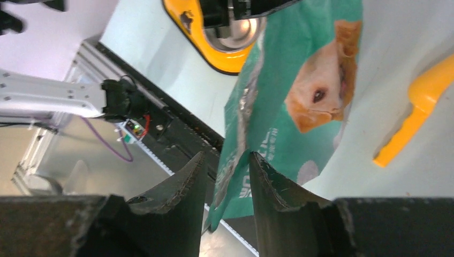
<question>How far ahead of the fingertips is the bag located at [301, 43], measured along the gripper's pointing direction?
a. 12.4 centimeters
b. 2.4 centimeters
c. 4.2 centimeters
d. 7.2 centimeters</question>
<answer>d</answer>
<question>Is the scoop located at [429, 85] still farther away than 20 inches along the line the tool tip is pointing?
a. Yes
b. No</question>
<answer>b</answer>
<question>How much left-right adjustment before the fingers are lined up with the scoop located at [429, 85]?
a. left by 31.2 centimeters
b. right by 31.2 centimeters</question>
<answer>b</answer>
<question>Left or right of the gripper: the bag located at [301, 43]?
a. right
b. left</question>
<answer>a</answer>
